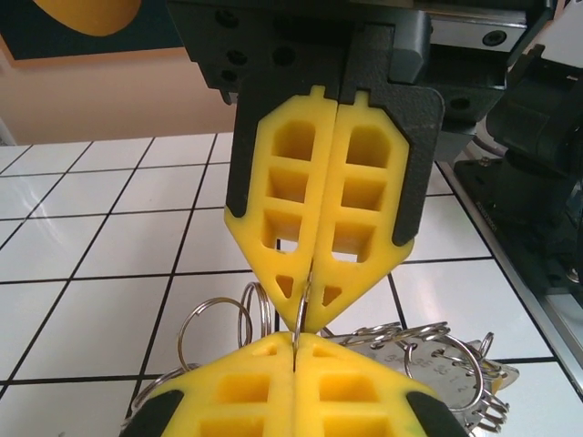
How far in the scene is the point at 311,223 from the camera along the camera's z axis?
94mm

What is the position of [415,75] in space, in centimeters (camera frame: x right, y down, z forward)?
(3.2, -3.6, 9.0)

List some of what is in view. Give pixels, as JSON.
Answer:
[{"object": "keyring", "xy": [301, 316]}]

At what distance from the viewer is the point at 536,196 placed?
1.069 feet

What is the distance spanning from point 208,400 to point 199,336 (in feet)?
0.78

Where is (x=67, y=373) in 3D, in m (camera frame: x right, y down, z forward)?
(-0.167, 0.115, 0.268)

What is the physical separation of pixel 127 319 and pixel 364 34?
0.29 m

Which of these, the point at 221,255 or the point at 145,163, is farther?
the point at 145,163

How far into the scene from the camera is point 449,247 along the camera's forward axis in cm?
34.3

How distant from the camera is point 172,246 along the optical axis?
1.213ft

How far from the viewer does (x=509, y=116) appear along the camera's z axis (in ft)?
0.97

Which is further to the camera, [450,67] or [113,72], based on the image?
[113,72]

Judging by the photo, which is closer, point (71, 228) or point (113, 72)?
point (71, 228)

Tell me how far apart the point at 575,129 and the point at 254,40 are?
27.1cm

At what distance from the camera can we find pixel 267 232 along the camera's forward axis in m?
0.10

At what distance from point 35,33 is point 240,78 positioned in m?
0.61

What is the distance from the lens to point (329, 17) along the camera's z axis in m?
0.09

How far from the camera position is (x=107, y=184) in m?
0.47
